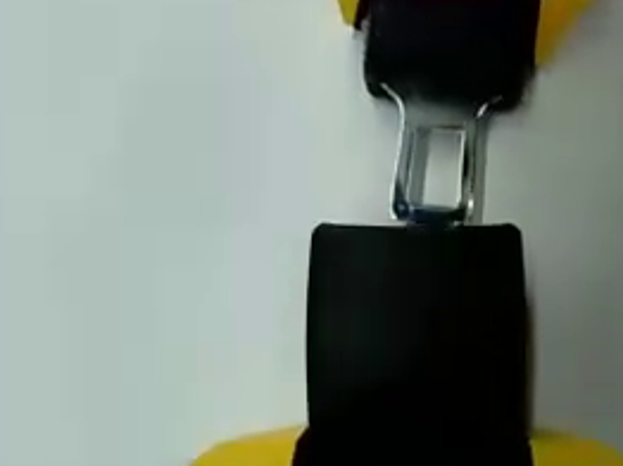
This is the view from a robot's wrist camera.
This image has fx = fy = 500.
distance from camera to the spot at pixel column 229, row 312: 14.3 centimeters.
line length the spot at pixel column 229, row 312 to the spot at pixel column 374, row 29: 9.2 centimeters.
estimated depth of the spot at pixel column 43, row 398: 14.9 centimeters.
